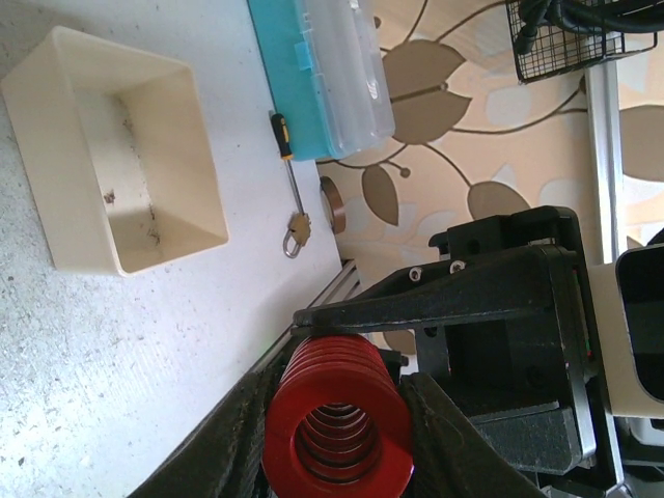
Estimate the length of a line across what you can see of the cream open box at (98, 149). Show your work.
Actual size ≈ 12.4 cm
Edges: (26, 171), (203, 118)
Size in pixels = √((203 − 26)² + (171 − 118)²) = 185 px
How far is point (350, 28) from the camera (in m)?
0.491
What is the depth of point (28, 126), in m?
0.248
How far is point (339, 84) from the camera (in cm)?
50.2
